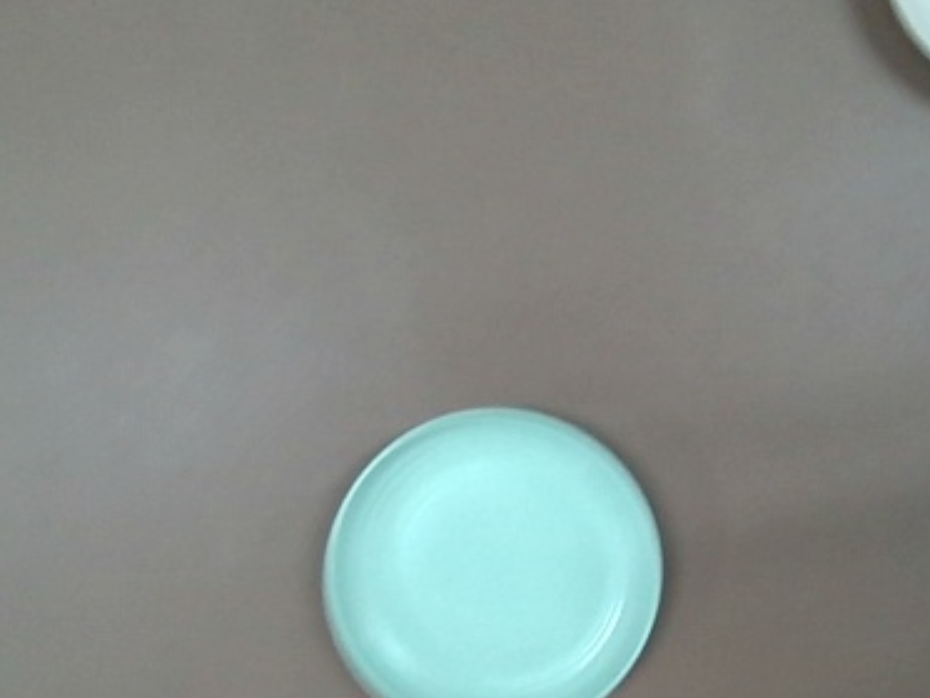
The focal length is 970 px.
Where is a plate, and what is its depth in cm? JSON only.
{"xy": [494, 554], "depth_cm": 60.1}
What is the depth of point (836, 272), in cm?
58.4
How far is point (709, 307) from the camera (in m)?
0.59
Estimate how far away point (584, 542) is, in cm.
59.9
